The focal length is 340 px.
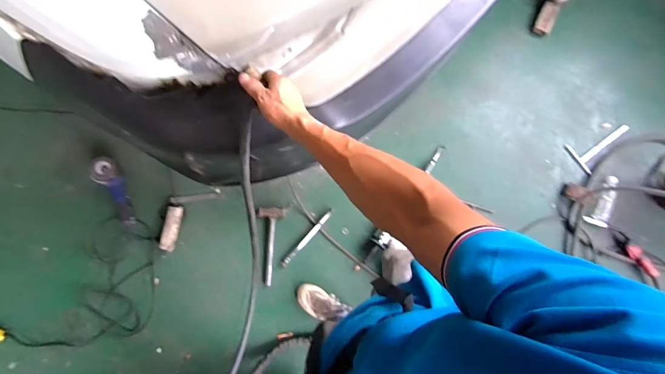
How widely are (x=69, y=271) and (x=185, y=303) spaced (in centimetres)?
49.7

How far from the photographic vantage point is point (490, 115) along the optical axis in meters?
1.512

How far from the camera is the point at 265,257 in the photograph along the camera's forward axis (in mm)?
1414

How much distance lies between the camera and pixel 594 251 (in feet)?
4.746

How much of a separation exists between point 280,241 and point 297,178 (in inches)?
10.74

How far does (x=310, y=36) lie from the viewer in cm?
63.1

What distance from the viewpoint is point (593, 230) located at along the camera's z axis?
1.445 meters

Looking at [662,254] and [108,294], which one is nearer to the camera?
[108,294]

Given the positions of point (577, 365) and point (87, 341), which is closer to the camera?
point (577, 365)

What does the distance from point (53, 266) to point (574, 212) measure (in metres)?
2.229

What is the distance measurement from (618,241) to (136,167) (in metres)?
2.064

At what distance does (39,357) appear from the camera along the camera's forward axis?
1372 mm

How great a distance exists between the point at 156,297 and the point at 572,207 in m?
1.821

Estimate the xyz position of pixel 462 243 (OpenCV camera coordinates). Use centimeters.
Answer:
(11.7, 5.0, 30.2)

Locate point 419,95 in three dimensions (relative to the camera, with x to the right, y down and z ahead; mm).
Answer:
(383, -402, 1483)

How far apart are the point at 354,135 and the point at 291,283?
2.350ft

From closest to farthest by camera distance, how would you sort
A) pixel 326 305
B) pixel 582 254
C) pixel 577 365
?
pixel 577 365 < pixel 326 305 < pixel 582 254

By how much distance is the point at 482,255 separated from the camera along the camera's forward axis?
284mm

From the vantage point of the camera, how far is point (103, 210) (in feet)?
4.753

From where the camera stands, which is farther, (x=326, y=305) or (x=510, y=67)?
(x=510, y=67)

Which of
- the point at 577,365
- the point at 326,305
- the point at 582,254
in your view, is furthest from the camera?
the point at 582,254

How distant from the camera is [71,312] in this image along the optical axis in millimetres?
1375

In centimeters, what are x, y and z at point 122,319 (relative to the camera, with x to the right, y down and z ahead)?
(-85.6, 54.1, 137.6)
